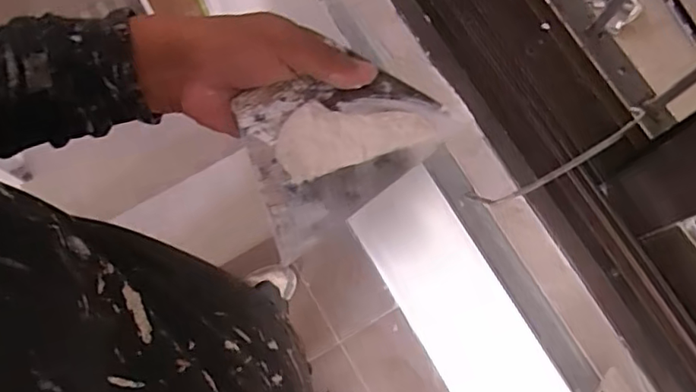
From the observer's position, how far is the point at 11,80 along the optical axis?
333 mm

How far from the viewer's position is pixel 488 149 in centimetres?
52.5

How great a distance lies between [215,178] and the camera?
69.18 inches

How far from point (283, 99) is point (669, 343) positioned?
14.02 inches

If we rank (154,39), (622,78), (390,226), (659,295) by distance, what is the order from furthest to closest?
(390,226) > (622,78) > (659,295) > (154,39)

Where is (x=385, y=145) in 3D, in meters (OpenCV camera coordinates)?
(0.023, -0.031, 0.353)

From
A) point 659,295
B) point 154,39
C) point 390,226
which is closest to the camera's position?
point 154,39

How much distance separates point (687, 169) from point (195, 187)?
1.543 metres

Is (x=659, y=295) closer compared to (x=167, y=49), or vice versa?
(x=167, y=49)

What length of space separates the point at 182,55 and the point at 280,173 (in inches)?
3.53

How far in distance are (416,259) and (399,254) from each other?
4.2 centimetres

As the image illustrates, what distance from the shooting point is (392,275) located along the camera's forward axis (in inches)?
55.72

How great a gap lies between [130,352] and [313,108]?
0.172 meters

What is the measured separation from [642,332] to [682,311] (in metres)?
0.041

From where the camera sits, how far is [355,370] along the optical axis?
1.354m

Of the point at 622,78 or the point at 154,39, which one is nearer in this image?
the point at 154,39

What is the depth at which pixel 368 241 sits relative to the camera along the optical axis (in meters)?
1.407

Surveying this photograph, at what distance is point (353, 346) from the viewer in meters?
1.433

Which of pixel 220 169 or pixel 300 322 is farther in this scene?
pixel 220 169

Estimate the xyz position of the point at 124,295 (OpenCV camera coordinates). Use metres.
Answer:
(-0.103, 0.046, 0.267)

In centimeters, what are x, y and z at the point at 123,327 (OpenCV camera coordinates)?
(-10.2, 6.0, 26.3)

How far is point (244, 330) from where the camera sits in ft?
1.115

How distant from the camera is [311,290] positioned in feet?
4.749
